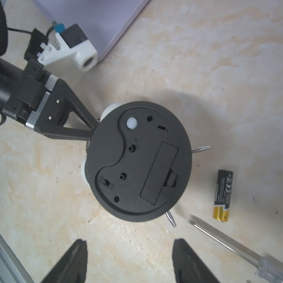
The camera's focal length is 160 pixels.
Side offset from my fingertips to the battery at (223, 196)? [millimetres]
93 millimetres to the right
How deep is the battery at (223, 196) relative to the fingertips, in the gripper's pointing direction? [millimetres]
approximately 62 millimetres
